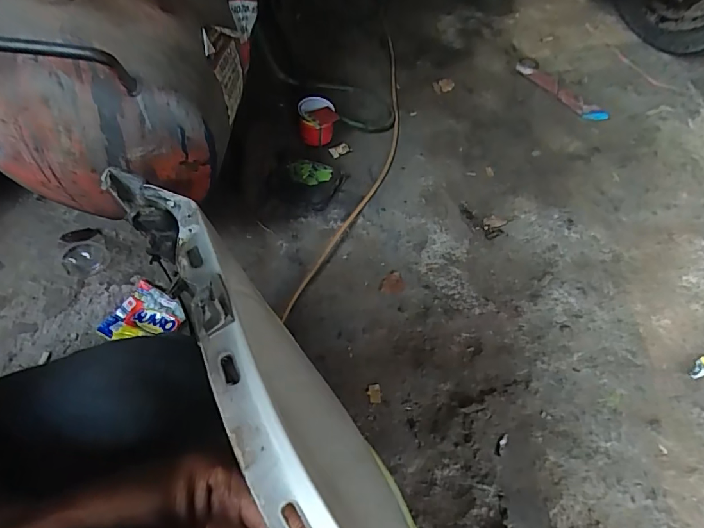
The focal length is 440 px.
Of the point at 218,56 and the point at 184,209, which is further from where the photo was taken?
the point at 218,56

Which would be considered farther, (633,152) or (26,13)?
(633,152)

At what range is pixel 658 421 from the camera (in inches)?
25.85

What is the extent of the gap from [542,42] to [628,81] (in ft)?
0.760

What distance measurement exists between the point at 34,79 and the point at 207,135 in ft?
0.549

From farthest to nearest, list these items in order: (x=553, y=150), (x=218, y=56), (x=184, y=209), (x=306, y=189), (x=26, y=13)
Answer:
(x=553, y=150) > (x=306, y=189) > (x=218, y=56) > (x=26, y=13) > (x=184, y=209)

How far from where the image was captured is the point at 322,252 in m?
0.775

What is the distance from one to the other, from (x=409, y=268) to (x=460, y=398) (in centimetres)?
23.3

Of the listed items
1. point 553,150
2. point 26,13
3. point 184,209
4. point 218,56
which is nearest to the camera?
point 184,209

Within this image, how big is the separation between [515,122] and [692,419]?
0.648 metres

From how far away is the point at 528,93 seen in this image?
1052 millimetres

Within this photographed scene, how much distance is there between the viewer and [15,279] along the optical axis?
2.188 ft

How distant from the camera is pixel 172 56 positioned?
1.470ft

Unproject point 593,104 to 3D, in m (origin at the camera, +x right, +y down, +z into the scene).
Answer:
(0.561, -0.374, 1.044)

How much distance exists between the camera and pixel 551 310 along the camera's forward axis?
29.15 inches

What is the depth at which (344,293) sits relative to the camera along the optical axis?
754 millimetres

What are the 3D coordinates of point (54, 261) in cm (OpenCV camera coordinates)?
(-48.2, -0.4, 68.4)

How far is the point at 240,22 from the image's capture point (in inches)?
23.83

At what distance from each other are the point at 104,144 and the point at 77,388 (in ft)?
1.036

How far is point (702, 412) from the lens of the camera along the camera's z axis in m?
0.665

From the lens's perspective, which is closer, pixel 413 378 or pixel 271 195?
pixel 413 378

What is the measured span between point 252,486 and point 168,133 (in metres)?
0.423

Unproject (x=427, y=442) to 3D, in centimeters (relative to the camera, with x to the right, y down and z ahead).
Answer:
(10.4, 24.9, 62.6)
